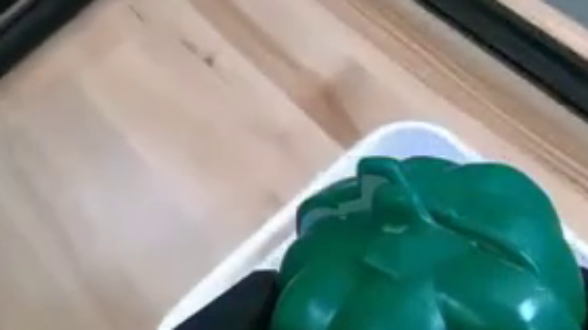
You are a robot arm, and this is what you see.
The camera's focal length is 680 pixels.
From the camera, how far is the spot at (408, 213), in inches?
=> 3.4 inches
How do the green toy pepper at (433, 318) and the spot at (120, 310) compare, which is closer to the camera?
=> the green toy pepper at (433, 318)
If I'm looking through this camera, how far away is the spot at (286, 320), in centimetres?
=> 8.6 centimetres
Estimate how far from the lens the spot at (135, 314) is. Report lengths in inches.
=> 14.6 inches
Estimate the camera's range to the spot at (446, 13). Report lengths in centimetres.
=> 39.2 centimetres
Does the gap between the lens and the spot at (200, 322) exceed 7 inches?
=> nope
